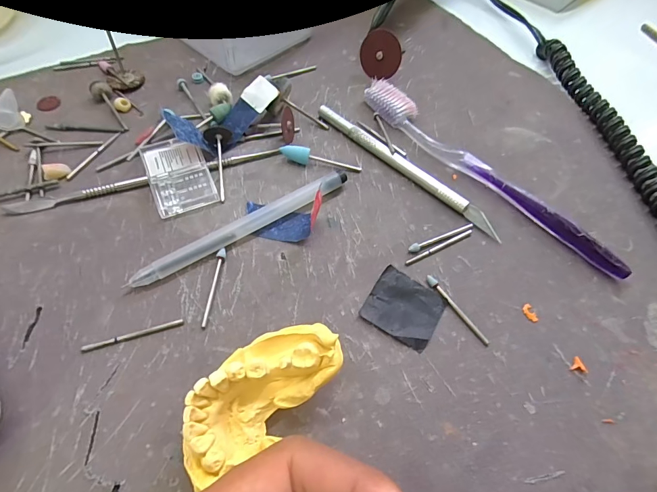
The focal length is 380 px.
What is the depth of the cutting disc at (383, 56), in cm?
27.2
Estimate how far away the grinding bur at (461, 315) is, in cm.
18.9
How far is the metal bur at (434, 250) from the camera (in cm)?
20.7
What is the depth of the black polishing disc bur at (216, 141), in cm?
22.3
